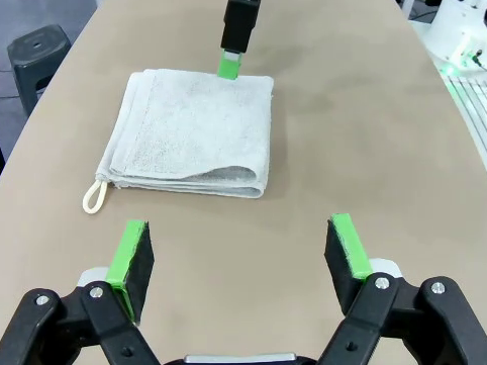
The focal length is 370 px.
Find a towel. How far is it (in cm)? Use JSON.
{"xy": [191, 133], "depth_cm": 41.9}
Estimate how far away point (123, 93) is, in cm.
46.7
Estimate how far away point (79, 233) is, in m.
0.327
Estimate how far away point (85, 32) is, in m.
0.571
